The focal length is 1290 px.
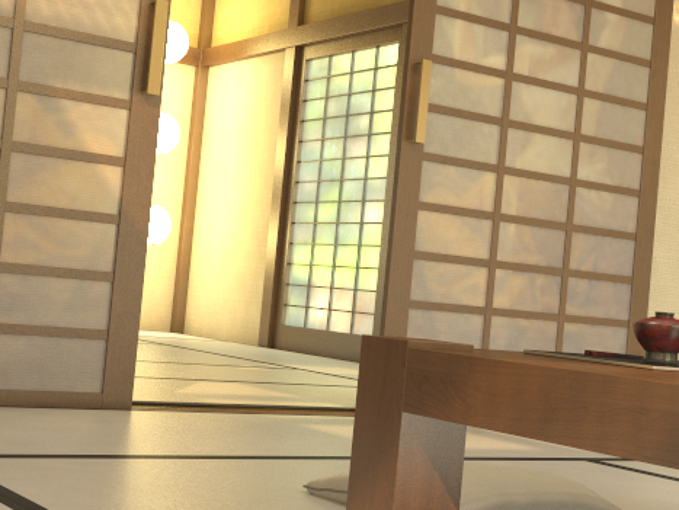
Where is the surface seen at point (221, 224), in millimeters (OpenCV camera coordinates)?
(-935, -243, 10338)

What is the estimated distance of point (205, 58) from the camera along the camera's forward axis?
35.1 ft

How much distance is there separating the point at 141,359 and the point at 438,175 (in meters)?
2.52

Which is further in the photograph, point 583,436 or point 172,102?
point 172,102

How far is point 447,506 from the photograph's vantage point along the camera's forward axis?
2023 millimetres

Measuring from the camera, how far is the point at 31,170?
3.91 m

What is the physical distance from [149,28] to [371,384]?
2332 mm

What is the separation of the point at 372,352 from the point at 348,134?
694cm

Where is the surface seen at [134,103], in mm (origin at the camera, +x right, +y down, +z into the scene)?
(-639, -473, 4071)

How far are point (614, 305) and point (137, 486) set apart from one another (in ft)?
10.1

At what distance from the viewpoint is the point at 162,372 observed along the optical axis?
583cm

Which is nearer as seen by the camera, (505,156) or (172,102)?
(505,156)

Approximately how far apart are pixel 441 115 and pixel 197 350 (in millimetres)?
3707

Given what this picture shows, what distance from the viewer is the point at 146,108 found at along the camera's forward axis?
13.4 ft

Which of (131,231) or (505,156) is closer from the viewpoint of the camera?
(131,231)

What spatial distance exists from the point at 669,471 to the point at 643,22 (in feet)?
7.59

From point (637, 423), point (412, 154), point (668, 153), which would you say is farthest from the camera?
point (668, 153)

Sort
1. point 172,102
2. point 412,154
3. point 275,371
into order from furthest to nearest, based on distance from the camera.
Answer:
1. point 172,102
2. point 275,371
3. point 412,154

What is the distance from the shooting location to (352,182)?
347 inches

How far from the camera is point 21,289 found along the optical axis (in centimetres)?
390

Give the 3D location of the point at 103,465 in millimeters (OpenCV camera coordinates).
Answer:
(-506, 454, 2802)

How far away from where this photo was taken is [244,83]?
10236 mm

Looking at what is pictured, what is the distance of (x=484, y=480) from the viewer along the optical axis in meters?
2.45
